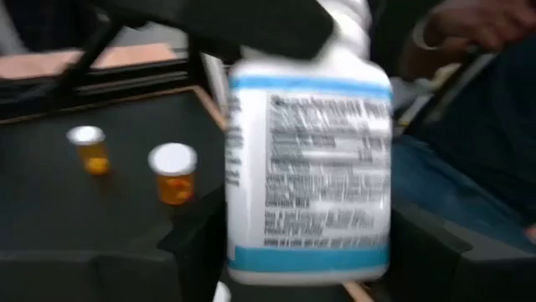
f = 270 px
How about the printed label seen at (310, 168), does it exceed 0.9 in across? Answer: yes
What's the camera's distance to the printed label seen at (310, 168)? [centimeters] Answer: 7.6
